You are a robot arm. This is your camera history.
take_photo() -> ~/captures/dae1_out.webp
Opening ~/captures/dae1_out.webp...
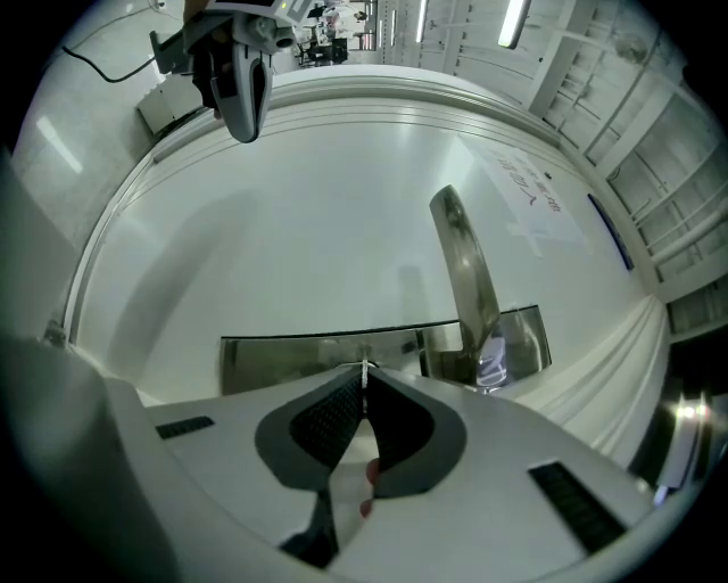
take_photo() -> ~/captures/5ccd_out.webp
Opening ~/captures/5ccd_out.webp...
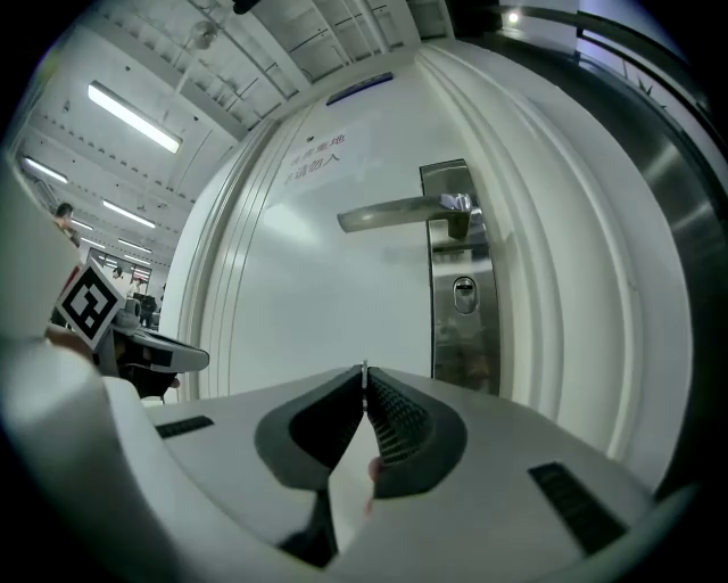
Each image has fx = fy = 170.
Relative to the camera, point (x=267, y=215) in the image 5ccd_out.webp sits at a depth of 406 millimetres.
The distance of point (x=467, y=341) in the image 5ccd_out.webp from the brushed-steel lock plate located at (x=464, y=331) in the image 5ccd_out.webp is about 11 millimetres.
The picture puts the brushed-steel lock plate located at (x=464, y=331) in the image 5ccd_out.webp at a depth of 158 millimetres.
